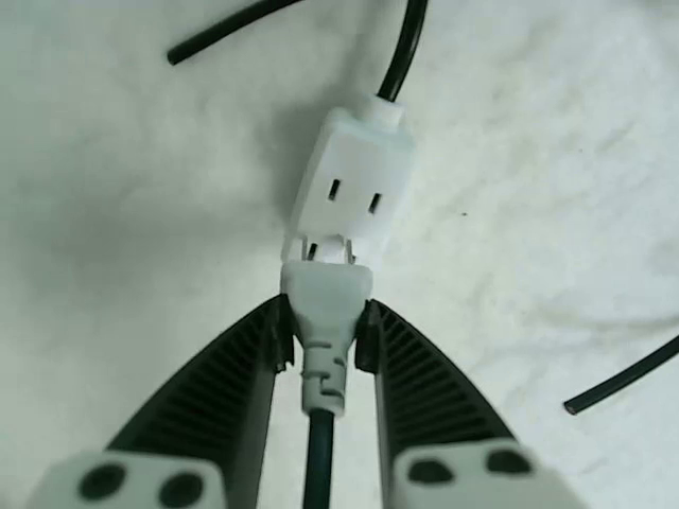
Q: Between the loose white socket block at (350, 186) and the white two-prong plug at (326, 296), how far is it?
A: Around 3.9 cm
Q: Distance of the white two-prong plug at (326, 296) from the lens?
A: Around 13.5 cm
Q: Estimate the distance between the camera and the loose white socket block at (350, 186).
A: Around 15.4 cm
